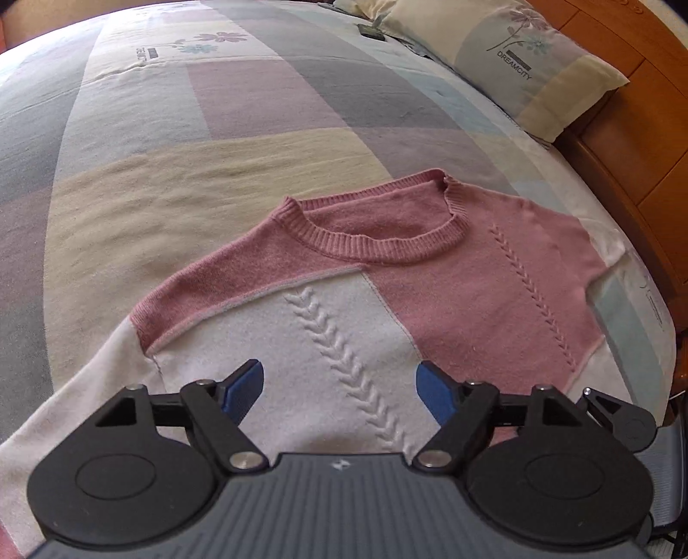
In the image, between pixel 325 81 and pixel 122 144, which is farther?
pixel 325 81

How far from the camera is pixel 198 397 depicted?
3.35 inches

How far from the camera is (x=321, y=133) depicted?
33.9 cm

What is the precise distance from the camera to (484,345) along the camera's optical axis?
0.835ft

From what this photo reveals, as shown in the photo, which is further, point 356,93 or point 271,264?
point 356,93

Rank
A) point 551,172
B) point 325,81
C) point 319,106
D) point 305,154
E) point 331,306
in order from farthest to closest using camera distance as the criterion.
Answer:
point 551,172 > point 325,81 > point 319,106 > point 305,154 > point 331,306

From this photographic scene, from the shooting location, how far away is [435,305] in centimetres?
26.0

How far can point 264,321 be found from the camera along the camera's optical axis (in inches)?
8.18

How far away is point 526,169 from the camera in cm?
50.5

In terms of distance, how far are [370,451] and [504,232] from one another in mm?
296

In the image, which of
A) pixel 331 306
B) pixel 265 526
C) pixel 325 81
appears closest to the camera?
pixel 265 526

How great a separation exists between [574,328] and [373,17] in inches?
48.00

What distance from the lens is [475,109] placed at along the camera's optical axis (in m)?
0.58

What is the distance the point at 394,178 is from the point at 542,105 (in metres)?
0.60

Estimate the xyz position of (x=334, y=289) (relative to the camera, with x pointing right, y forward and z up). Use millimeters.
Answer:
(-5, 239, 1)

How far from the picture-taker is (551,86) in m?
0.53

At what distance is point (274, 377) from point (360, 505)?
5.94 inches

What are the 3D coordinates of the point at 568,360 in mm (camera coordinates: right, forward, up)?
(247, 280, -76)

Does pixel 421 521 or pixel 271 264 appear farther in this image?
pixel 271 264

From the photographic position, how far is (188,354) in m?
0.17

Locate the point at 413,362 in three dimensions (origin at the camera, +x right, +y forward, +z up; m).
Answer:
(0.053, 0.227, -0.052)

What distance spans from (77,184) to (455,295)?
364mm

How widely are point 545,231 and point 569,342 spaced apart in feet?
0.57
